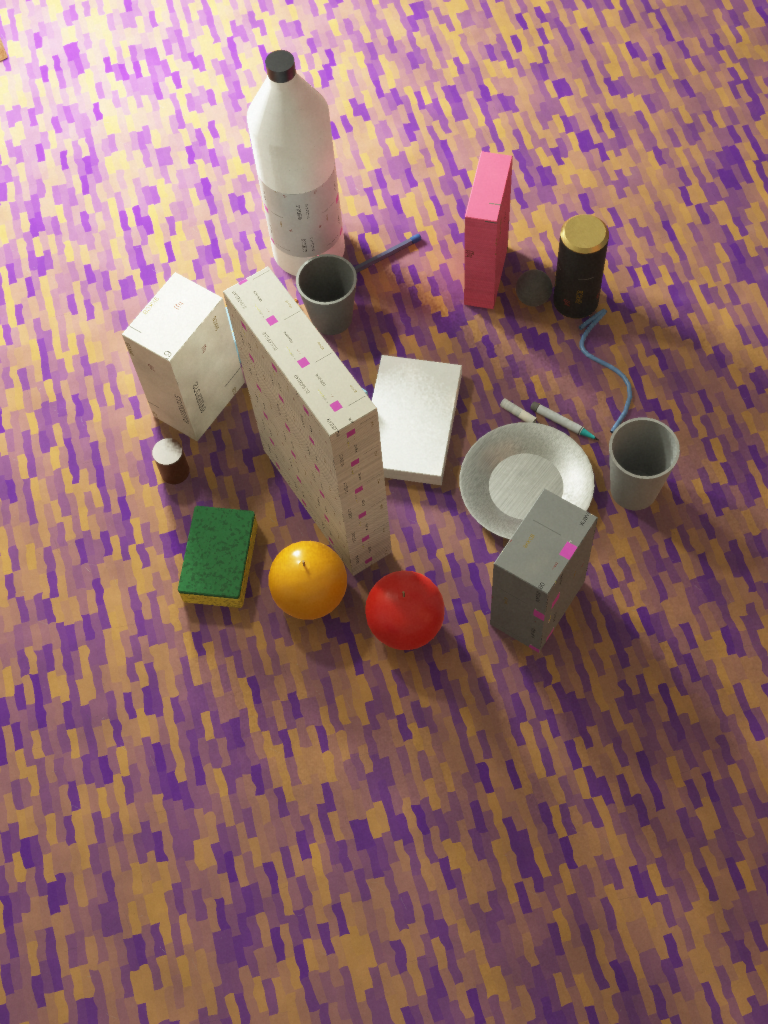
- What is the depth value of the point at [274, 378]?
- Its depth is about 4.3 ft.
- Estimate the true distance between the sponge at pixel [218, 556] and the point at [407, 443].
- Roughly 0.8 ft in a straight line.
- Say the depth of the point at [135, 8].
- Roughly 6.2 ft from the viewpoint.
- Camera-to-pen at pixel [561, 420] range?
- It's 5.1 ft away.
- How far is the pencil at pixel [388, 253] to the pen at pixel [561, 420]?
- 1.0 ft or so.
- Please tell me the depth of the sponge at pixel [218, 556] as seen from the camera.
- Close to 4.9 ft.
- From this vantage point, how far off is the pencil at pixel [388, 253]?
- That's 5.5 ft.
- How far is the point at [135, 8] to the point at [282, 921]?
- Looks like 4.0 ft.
